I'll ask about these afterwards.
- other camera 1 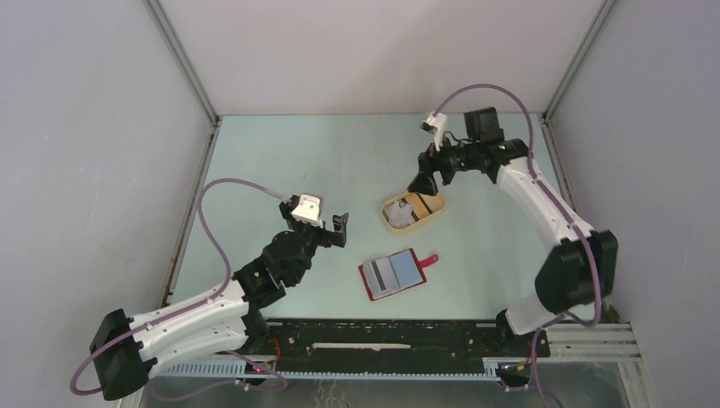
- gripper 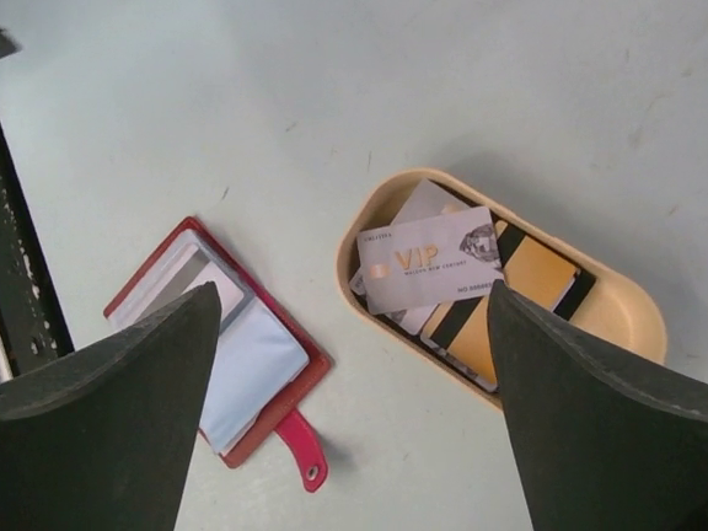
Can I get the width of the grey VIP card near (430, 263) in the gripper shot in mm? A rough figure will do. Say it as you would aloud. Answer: fifty-three millimetres
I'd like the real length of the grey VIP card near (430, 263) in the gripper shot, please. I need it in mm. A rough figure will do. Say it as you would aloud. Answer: ninety millimetres
